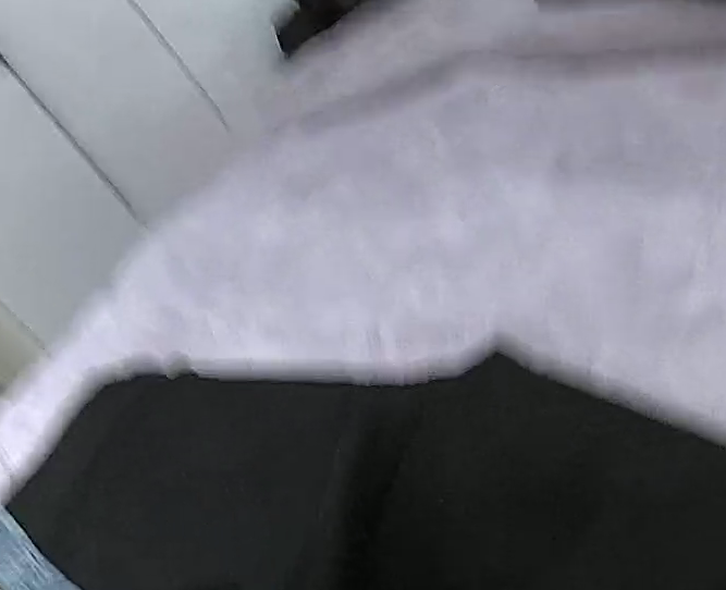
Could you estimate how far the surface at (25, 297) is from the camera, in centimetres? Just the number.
134

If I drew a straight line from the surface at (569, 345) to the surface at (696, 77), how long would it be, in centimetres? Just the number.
23

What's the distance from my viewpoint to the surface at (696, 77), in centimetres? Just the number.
35

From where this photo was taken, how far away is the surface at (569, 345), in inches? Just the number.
9

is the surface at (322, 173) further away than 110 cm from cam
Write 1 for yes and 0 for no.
0

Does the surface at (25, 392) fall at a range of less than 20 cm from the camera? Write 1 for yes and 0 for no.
0

